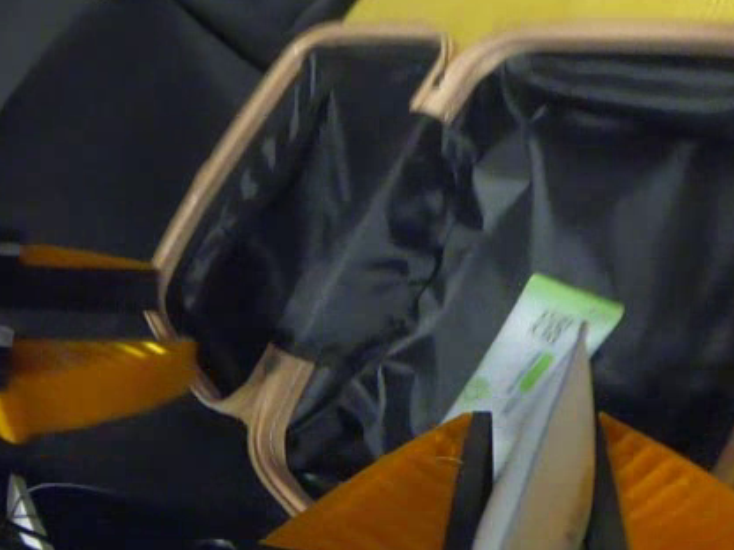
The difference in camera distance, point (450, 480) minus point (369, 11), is -44.9 cm.
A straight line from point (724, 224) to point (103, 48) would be 84.5 cm long.
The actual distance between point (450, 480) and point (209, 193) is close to 40.5 cm.
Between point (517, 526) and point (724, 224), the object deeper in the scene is point (724, 224).
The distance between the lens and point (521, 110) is 33.0 cm.
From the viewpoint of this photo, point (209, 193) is 47.0 cm away.
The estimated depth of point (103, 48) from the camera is 73.1 cm.
